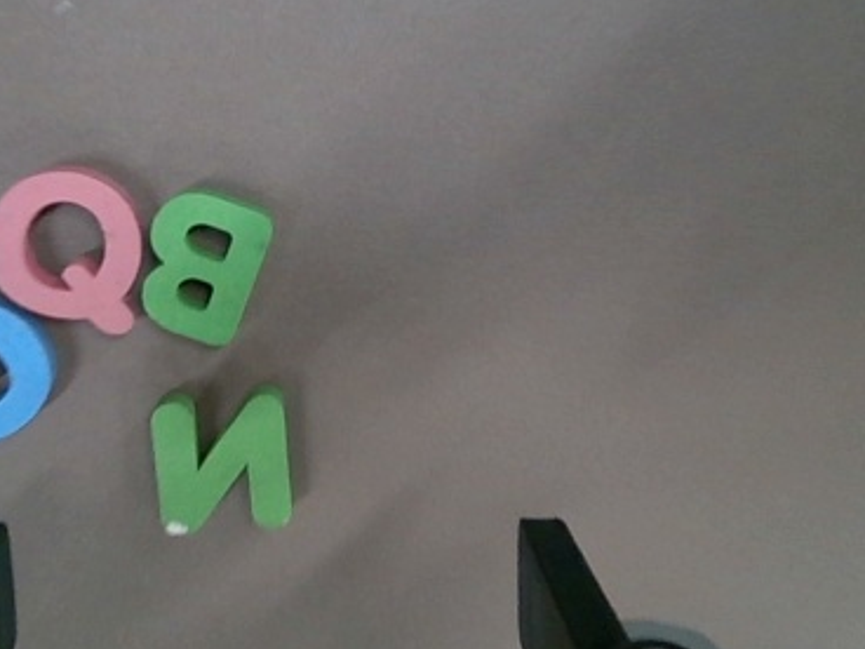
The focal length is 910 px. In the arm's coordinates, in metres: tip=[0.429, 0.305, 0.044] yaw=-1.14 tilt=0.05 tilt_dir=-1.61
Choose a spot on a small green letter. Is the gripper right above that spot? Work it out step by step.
Small green letter: pixel (255, 443)
Going straight down, the gripper lands at: (266, 451)
Offset right in the image ~ -0.004 m
Offset up in the image ~ 0.002 m
Image right, in the arm's axes = (cos(yaw), sin(yaw)) = (cos(-1.14), sin(-1.14)) = (0.418, -0.909)
Image up, in the arm's axes = (-sin(yaw), cos(yaw)) = (0.909, 0.418)
Move = offset right * image right + offset up * image up = -0.004 * (0.418, -0.909) + 0.002 * (0.909, 0.418) = (0.000, 0.004) m
Target = tip + move = (0.429, 0.305) + (0.000, 0.004) = (0.429, 0.309) m
Distance to move = sqrt(0.000**2 + 0.004**2) = 0.004 m
Lined up (within 0.02 m)? 0.004 < 0.02, so yes
